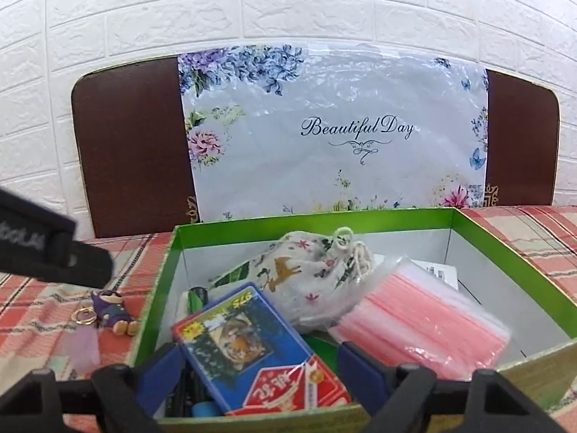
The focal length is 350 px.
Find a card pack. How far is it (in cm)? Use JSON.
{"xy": [255, 365], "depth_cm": 18.5}
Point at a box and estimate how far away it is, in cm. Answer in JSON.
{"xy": [554, 337], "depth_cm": 18.0}
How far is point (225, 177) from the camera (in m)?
0.472
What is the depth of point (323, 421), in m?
0.131
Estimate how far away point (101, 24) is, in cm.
37.3
